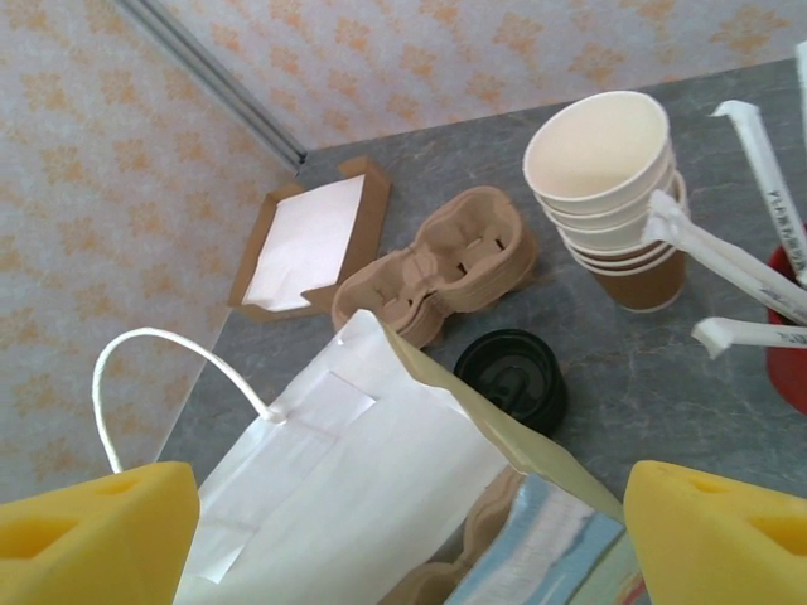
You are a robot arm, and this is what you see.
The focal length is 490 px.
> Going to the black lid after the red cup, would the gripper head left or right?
Left.
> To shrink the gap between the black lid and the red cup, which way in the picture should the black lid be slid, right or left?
Right.
